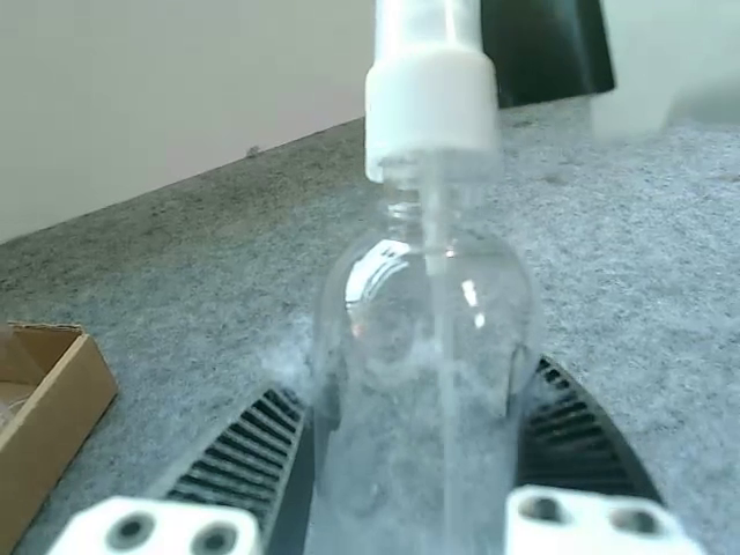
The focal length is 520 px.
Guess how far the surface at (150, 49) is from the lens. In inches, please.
15.7 in
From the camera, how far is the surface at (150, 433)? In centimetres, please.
25.0 cm
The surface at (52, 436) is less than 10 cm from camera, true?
nope
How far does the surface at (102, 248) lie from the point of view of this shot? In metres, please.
0.382 m
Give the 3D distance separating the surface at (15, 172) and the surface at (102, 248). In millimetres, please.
87 mm
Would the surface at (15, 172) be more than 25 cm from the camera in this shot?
yep
